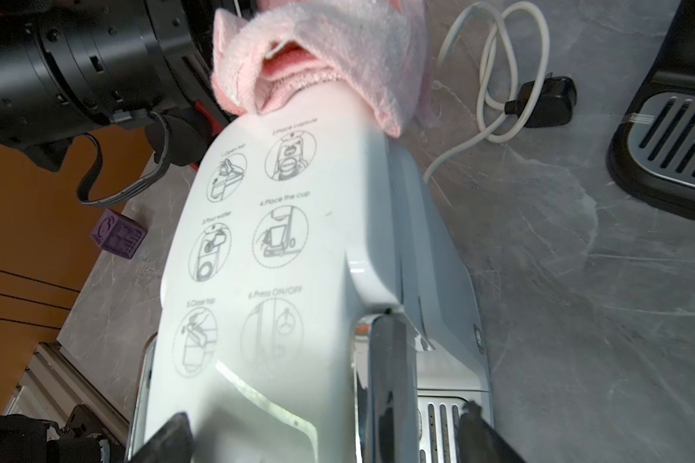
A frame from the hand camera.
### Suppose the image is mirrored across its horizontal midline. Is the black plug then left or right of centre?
Right.

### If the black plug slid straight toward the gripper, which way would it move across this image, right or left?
Left.

